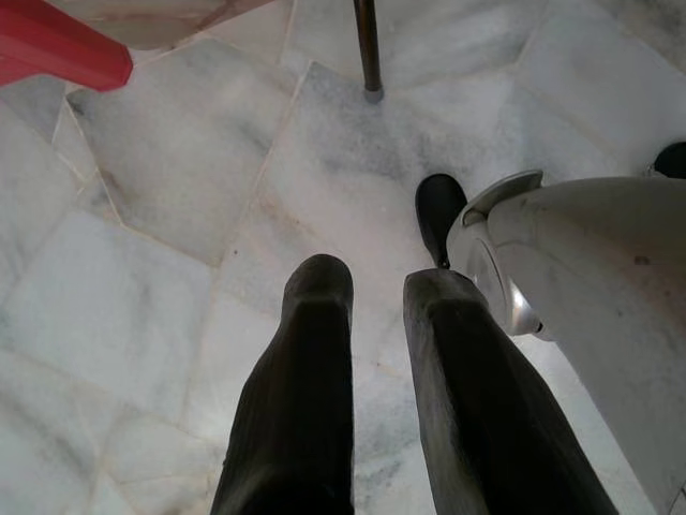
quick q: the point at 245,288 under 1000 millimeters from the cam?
Yes.
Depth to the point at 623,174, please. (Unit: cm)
58.8 centimeters.
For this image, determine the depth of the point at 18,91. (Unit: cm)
65.5 centimeters.
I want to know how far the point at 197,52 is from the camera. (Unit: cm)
61.4 centimeters.
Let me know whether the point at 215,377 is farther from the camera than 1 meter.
No.
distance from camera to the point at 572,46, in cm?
56.7 centimeters.
